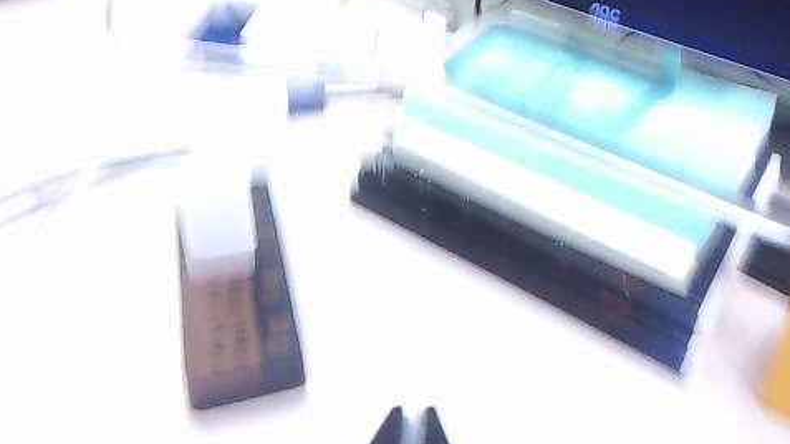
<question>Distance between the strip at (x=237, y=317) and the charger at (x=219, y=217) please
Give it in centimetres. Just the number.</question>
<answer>6.7</answer>
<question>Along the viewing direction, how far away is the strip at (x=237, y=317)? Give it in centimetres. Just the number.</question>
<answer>49.6</answer>
